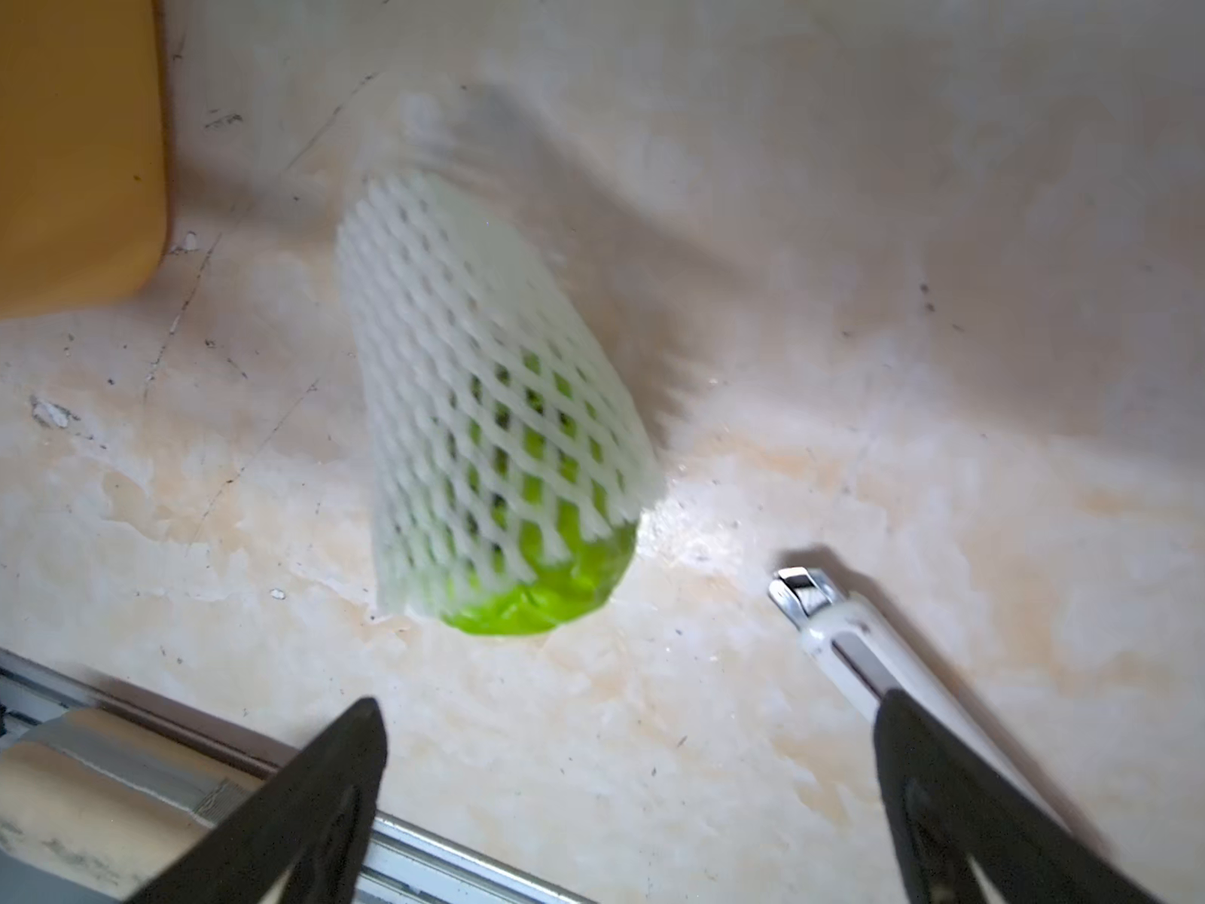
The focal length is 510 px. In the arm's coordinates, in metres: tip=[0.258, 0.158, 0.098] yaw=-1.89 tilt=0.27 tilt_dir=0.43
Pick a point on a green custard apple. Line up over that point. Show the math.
Green custard apple: pixel (550, 603)
Spot straight below the gripper: (671, 524)
Gap right in the image ≈ -0.023 m
Gap up in the image ≈ 0.006 m (as if seen from straight overhead; perspective puts the point's pixel below the landing spot)
Image right, in the arm's axes = (cos(yaw), sin(yaw)) = (cos(-1.89), sin(-1.89)) = (-0.314, -0.949)
Image up, in the arm's axes = (-sin(yaw), cos(yaw)) = (0.949, -0.314)
Move = gap right * image right + gap up * image up = -0.023 * (-0.314, -0.949) + 0.006 * (0.949, -0.314) = (0.013, 0.020) m
Target = tip + move = (0.258, 0.158) + (0.013, 0.020) = (0.271, 0.178) m
Distance to move = sqrt(0.013^2 + 0.020^2) = 0.024 m
Already lined up (within 0.02 m)? 0.024 >= 0.02, so no
